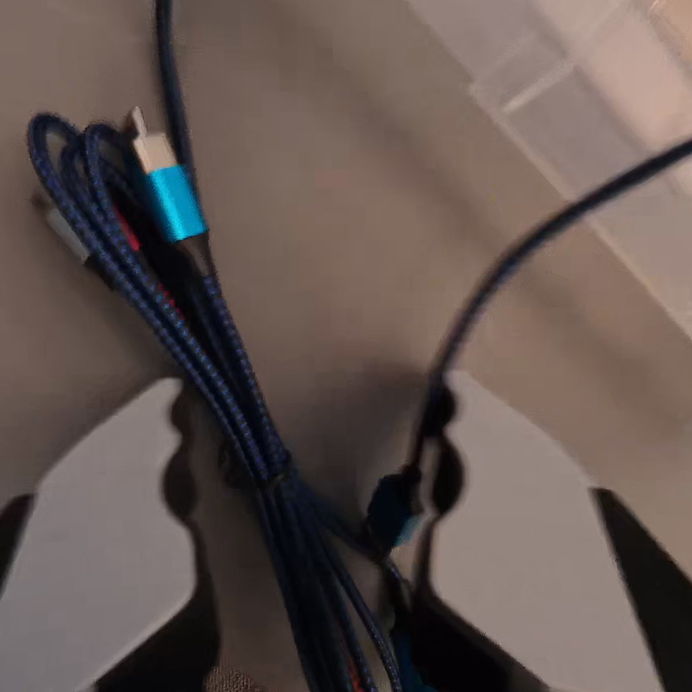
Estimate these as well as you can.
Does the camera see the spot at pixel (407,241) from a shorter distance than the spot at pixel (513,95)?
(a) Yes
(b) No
b
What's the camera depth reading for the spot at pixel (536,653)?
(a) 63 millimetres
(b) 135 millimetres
a
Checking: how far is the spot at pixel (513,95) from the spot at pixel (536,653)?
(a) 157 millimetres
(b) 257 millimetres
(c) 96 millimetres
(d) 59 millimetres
c
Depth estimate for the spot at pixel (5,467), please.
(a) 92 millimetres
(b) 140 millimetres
b
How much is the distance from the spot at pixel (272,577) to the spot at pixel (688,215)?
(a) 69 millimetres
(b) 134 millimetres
b
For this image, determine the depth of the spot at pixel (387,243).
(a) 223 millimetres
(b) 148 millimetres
b
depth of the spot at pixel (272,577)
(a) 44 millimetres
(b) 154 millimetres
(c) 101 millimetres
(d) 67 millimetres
b
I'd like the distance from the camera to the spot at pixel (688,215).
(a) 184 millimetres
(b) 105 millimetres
b
